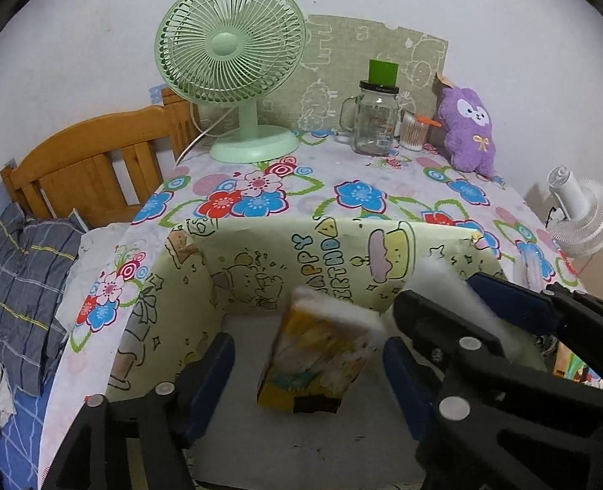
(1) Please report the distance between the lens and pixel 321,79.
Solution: 491 millimetres.
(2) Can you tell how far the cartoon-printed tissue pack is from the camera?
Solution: 115 millimetres.
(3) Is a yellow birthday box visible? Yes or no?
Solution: Yes.
